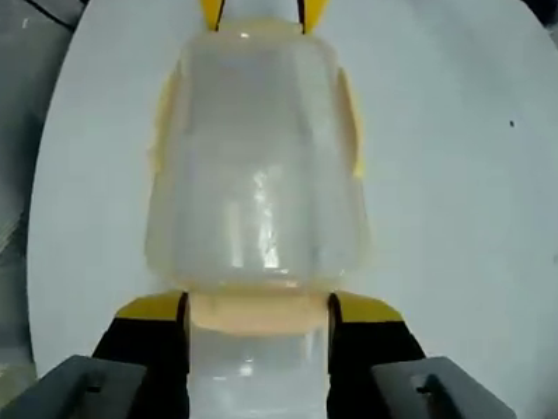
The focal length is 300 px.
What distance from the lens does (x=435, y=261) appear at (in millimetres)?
248

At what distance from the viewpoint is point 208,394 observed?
0.191 m

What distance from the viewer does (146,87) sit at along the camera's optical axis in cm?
24.7

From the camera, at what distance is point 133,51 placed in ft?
0.839

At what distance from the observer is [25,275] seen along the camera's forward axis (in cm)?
20.1

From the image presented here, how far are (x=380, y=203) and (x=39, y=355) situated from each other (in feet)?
1.080

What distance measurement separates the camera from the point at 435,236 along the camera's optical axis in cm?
25.5

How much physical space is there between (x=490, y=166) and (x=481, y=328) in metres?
0.187

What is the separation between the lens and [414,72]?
30.9 centimetres

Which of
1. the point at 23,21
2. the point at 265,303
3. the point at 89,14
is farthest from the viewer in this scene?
the point at 89,14

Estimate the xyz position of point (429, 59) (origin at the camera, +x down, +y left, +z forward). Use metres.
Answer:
(-0.191, -0.208, 0.324)

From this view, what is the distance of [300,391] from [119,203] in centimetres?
20.8

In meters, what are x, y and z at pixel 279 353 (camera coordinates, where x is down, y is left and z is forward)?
(0.111, -0.002, 0.208)

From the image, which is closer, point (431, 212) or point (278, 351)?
point (278, 351)

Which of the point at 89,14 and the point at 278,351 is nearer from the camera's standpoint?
the point at 278,351

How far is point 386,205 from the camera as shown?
25.4 cm

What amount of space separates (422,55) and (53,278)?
479 millimetres

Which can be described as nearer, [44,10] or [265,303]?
[265,303]

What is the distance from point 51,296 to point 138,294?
0.082 m

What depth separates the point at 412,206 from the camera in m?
0.258

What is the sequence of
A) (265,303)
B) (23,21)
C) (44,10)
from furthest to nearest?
(44,10) > (23,21) > (265,303)

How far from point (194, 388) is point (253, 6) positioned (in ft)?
1.309

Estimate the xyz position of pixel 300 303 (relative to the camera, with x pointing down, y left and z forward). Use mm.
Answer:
(42, -10, 129)
